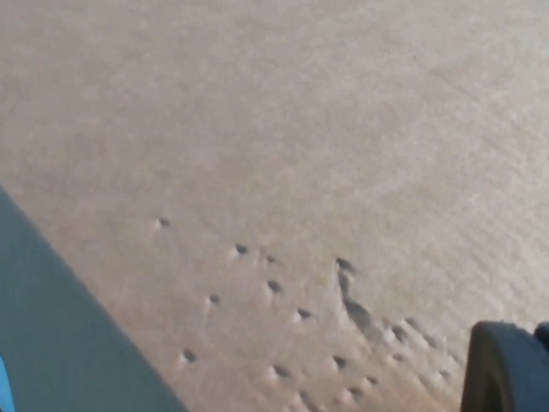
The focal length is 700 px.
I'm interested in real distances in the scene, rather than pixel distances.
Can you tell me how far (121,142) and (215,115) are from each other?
2.4cm

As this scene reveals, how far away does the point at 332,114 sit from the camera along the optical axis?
0.17m

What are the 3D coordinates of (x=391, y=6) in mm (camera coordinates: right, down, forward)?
(35, -60, 215)

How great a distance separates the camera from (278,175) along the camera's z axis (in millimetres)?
150

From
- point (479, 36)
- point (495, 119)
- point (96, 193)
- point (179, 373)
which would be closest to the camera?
point (179, 373)

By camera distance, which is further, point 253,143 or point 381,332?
point 253,143

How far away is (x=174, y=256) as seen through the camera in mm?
128

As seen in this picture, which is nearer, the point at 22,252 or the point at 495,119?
the point at 22,252

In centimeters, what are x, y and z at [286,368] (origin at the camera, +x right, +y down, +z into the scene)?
(0.2, 2.7, 11.4)

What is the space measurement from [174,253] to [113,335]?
0.02 m

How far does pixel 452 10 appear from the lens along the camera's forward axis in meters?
0.22

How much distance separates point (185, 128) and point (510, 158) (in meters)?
0.08

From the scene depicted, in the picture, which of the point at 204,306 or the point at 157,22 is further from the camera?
the point at 157,22

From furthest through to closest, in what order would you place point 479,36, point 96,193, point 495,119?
point 479,36
point 495,119
point 96,193

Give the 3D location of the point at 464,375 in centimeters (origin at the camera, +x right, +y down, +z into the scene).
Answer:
(3.2, 2.9, 12.0)

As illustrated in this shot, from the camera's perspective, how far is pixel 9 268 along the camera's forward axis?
0.489 ft

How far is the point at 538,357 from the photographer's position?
10.3 cm

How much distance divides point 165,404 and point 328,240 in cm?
4.6

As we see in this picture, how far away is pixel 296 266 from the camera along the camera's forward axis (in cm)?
13.2

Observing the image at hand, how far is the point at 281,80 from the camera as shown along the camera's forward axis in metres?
0.18

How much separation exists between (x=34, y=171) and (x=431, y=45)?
0.12 metres

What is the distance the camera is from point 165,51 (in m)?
0.18

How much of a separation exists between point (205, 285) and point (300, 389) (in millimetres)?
26
